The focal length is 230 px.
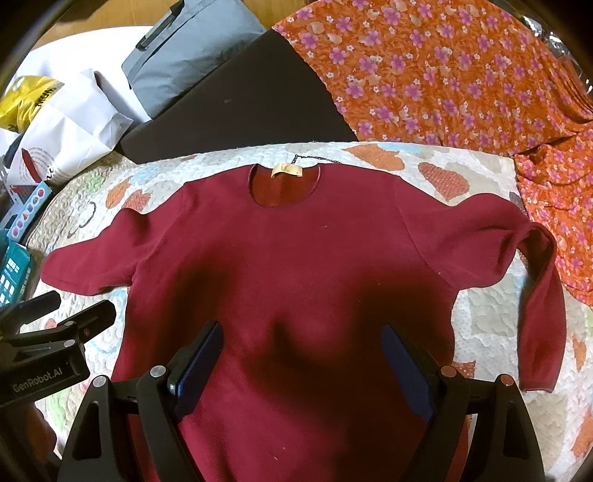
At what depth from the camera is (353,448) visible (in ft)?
0.40

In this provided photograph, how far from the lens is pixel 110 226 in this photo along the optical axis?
0.28m

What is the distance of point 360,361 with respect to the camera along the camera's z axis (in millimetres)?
162

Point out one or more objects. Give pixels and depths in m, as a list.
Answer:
- quilt (482,334): 0.166 m

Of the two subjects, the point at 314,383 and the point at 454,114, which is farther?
the point at 454,114

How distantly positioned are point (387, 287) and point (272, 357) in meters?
0.12

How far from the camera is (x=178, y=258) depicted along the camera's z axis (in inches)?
9.81

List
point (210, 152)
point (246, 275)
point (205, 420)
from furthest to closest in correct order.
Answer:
point (210, 152) > point (246, 275) > point (205, 420)

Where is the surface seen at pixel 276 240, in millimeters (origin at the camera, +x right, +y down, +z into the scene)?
(-23, -23, 245)

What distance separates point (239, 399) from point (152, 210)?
34.1 cm

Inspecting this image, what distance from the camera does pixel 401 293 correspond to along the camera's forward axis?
0.624 feet

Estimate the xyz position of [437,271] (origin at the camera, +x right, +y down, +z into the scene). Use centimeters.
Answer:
(13.8, 0.9, 19.8)

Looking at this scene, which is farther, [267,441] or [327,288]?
[327,288]

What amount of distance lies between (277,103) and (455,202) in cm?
36.0

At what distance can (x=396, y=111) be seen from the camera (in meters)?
0.34

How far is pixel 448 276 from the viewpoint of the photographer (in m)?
0.19

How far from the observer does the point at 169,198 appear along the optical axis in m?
0.32

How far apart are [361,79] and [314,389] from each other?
460 mm
